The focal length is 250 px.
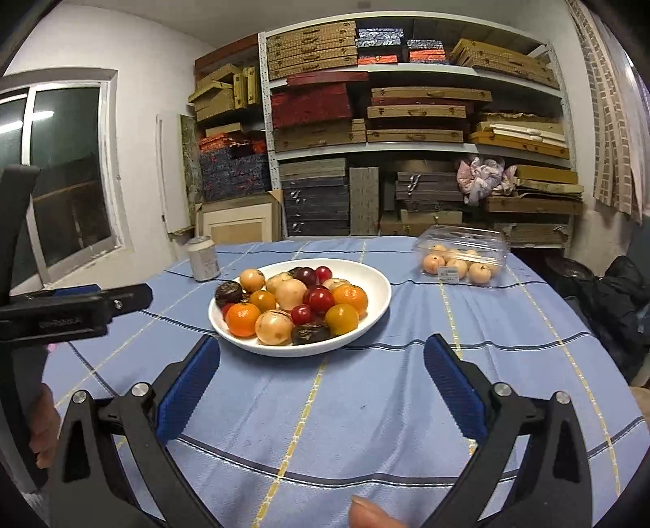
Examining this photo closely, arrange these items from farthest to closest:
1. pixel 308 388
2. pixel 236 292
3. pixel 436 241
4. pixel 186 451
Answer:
pixel 436 241 > pixel 236 292 > pixel 308 388 > pixel 186 451

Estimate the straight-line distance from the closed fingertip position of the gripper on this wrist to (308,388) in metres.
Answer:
0.13

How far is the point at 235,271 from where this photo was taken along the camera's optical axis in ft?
1.79

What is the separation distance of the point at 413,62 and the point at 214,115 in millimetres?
1324

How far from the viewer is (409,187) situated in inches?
48.86

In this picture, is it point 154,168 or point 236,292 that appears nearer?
point 236,292

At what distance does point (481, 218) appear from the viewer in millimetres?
1161

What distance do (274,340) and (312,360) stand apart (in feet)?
0.16

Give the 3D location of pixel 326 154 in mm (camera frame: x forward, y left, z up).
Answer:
(1290, -27, 629)

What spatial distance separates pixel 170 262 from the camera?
1.43 meters

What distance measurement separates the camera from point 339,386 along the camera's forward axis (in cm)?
22.7

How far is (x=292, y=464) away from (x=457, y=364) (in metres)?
0.16

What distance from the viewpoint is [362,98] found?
1.21m

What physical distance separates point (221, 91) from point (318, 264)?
5.294 ft

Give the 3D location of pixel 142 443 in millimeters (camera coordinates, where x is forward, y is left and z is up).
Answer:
(41, 48, -47)

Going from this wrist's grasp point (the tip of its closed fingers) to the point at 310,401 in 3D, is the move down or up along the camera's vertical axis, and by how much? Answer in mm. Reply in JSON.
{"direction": "down", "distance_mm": 91}

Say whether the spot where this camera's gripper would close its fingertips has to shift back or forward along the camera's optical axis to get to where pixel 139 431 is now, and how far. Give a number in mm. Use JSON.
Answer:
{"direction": "back", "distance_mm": 84}

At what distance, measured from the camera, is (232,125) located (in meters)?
1.47

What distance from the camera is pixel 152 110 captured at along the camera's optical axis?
109.9 centimetres

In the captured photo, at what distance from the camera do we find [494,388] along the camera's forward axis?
63 millimetres

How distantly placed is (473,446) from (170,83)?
2.14 meters

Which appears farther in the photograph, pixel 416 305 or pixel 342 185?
pixel 342 185

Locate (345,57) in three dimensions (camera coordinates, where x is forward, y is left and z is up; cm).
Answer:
(100.8, -13.4, 115.4)

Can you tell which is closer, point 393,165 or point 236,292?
point 236,292

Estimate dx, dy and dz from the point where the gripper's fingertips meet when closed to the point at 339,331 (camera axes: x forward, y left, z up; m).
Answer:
(0.142, -0.019, -0.035)

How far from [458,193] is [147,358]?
1421 mm

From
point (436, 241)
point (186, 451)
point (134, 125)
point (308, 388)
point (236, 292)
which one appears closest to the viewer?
point (186, 451)
